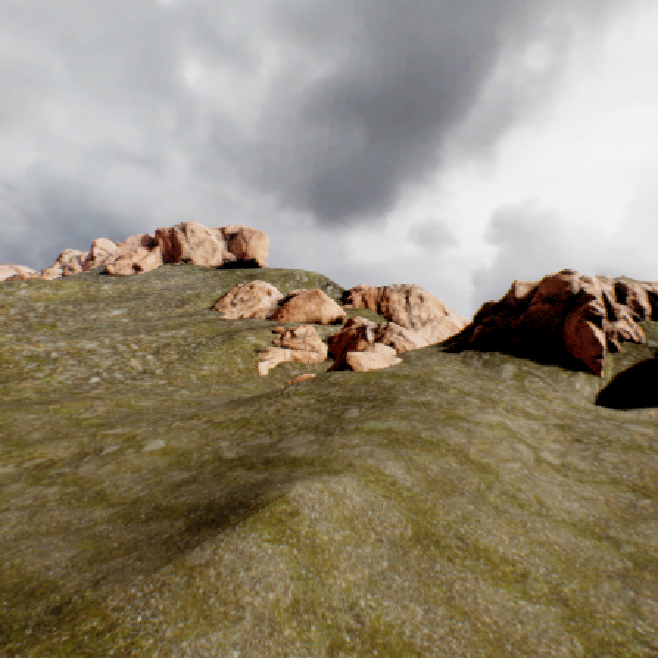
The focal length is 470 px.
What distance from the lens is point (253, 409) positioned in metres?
21.0

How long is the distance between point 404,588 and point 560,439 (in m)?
10.5

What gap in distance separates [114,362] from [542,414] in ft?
109

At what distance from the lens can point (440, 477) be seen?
12.1 meters

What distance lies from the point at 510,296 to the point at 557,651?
25446 mm

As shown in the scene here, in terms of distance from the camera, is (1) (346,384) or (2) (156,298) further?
(2) (156,298)

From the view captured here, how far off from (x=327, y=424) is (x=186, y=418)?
7.65m

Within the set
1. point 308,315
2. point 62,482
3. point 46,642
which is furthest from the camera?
point 308,315

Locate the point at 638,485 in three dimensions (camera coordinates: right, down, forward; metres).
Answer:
(8.24, 4.08, 13.44)

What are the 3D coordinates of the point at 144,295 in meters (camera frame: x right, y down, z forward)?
(-30.34, -5.75, 76.47)

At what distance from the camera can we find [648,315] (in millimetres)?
25569

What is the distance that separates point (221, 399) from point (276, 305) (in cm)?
4018

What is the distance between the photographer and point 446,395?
1957 centimetres

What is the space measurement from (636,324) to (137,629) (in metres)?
26.6

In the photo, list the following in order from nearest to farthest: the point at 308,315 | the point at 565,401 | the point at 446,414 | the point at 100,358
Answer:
the point at 446,414
the point at 565,401
the point at 100,358
the point at 308,315

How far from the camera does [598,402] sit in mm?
21555

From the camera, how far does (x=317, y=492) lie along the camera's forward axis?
985 centimetres

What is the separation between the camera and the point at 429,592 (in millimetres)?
8211

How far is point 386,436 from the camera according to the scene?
14.5 m

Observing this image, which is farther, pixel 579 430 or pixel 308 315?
pixel 308 315

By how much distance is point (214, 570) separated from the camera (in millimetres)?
7677

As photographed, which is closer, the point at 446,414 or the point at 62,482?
the point at 62,482

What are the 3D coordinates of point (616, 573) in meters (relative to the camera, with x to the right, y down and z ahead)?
(5.31, 4.46, 9.51)
